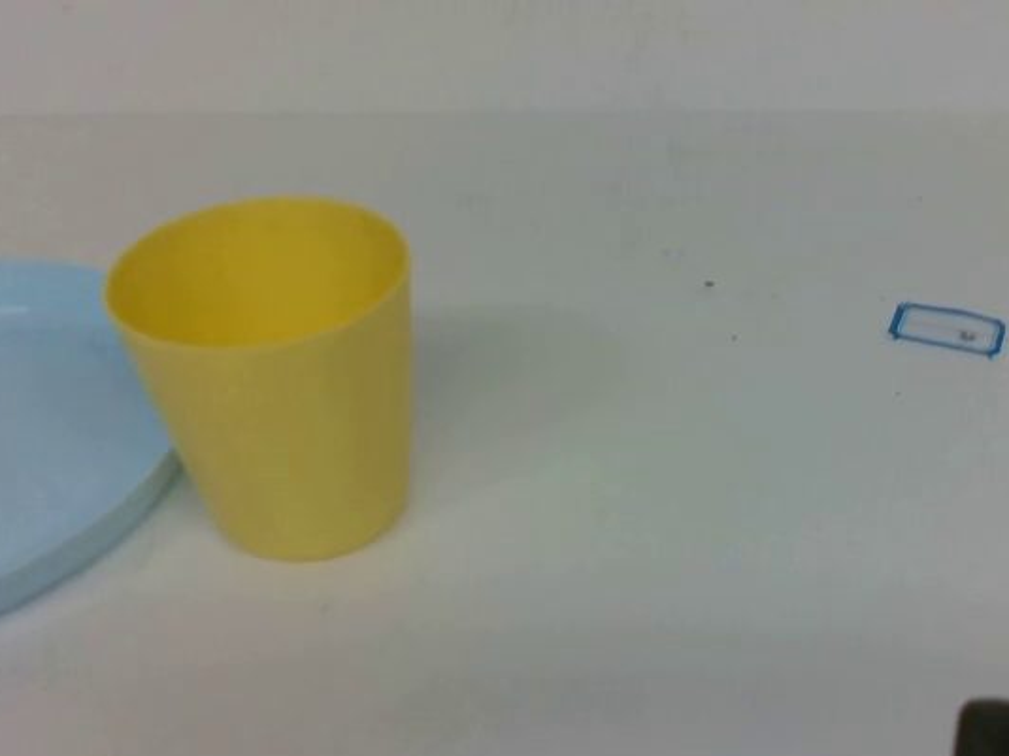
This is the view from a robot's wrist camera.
| the cup measured width (cm) | 6.6 |
| physical length of the cup (cm) | 10.1 |
| the cup depth (from camera) (cm) | 26.9 |
